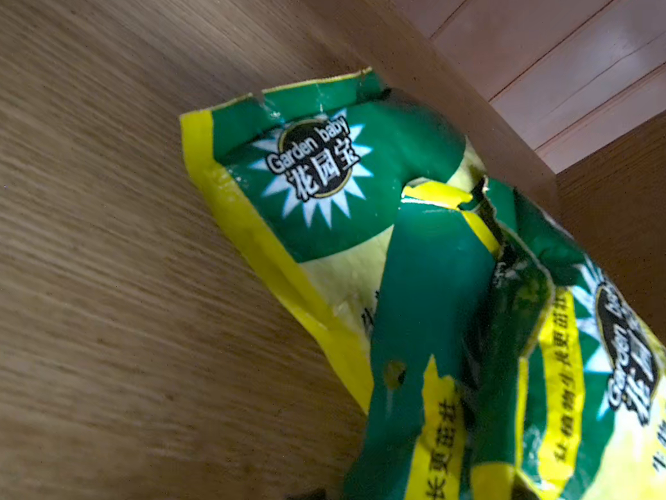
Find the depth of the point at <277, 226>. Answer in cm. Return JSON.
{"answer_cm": 11.2}
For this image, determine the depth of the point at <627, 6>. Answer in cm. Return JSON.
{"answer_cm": 29.4}
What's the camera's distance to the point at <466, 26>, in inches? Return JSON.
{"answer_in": 13.9}
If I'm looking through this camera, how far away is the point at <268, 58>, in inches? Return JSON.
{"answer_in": 6.7}
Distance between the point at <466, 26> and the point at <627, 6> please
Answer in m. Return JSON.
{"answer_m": 0.123}
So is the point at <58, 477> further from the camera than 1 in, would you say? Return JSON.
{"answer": true}
